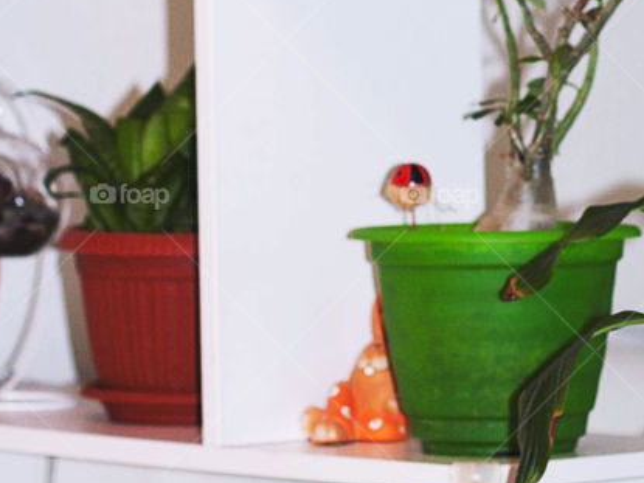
what depth is the green plastic flower pot @ (484,328) at
(in cm) Leave out the unit.
176
